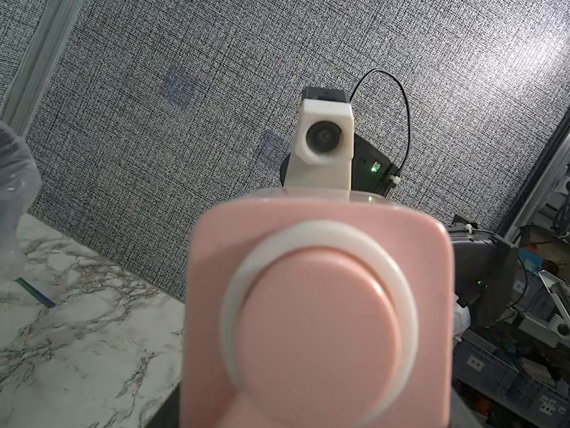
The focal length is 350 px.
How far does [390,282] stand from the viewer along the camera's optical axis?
0.216 feet

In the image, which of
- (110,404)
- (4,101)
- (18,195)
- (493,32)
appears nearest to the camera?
(18,195)

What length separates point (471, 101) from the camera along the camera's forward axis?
660 millimetres

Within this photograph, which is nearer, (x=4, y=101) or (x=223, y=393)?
(x=223, y=393)

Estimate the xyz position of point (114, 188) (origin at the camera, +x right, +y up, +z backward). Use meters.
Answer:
(-0.355, 0.053, -0.754)

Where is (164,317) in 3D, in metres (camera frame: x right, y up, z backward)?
(-0.211, -0.169, -0.649)

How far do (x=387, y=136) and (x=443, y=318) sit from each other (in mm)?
667

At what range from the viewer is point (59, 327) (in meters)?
0.516

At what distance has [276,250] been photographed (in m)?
0.066

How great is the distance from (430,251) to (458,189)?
0.711m

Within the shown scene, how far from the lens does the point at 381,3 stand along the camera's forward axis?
64.0 cm

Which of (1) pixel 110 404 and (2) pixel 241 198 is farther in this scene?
(1) pixel 110 404

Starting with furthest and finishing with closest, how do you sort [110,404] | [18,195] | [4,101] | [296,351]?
1. [4,101]
2. [110,404]
3. [18,195]
4. [296,351]

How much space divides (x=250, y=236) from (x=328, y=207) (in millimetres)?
16

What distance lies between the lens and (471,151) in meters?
0.680

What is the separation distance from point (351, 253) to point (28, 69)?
849 millimetres

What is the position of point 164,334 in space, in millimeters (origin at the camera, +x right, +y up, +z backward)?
(-198, -184, -612)

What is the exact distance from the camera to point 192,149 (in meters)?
0.728

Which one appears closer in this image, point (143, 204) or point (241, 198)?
point (241, 198)

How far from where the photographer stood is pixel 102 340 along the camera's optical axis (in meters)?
0.534

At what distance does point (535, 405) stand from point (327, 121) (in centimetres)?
208.5

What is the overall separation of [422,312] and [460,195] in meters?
0.715

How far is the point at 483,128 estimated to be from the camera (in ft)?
2.192
